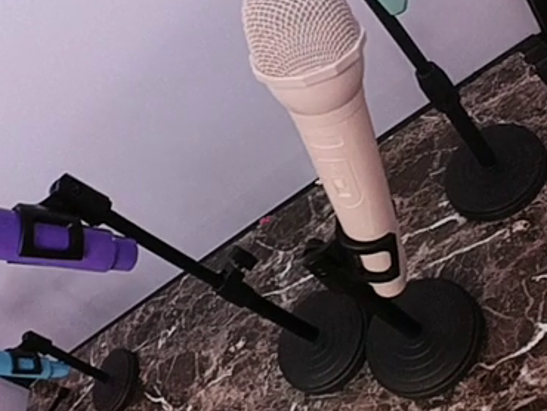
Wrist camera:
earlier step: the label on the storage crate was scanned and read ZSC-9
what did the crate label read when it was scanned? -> it read ZSC-9
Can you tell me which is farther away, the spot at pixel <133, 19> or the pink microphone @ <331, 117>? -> The spot at pixel <133, 19>
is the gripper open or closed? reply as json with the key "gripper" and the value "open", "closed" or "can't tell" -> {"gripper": "can't tell"}
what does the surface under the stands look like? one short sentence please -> it's a dark brown marble look with pale veins running through it.
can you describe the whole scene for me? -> several toy-like microphones in different colours are held in clips on black stands with round bases. they're on a dark marbled surface in front of a plain pale wall, and the view is tilted. a pale pink microphone is the most prominent one.
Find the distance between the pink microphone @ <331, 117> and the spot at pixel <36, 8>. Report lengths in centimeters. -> Roughly 44.6 centimeters
